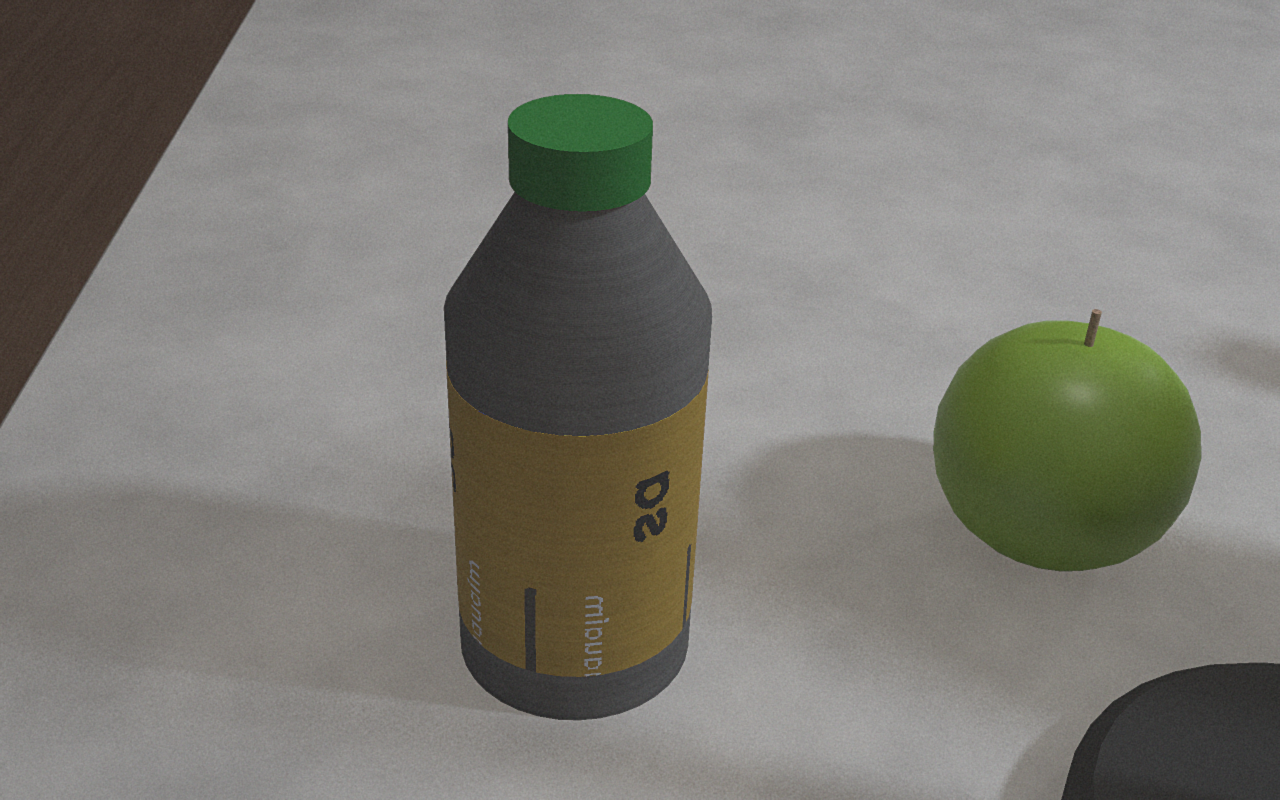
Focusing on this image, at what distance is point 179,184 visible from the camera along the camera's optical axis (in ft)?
1.918

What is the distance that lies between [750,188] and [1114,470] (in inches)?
10.77

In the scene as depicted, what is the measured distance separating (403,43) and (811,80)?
21.0cm

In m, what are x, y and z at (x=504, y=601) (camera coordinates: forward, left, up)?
(0.331, 0.032, -0.047)

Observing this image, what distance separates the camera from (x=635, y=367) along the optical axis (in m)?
0.294

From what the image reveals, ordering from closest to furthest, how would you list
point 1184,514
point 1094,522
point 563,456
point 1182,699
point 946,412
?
1. point 563,456
2. point 1182,699
3. point 1094,522
4. point 946,412
5. point 1184,514

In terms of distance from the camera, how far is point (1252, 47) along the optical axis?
76.7cm

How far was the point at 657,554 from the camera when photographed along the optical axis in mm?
327

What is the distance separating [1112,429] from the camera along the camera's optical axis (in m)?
0.360

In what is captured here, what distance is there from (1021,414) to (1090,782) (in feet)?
0.317

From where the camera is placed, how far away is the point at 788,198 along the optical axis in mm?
593

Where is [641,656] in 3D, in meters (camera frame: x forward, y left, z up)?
(0.342, 0.000, -0.062)

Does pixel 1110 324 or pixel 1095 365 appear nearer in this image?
pixel 1095 365

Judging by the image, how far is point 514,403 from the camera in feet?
0.976

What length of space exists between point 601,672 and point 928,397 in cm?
18.2

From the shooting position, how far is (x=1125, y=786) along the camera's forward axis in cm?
31.3

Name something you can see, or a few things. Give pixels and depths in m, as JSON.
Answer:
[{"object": "bottle", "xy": [576, 422], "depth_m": 0.297}]

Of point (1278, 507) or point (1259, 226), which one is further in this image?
point (1259, 226)
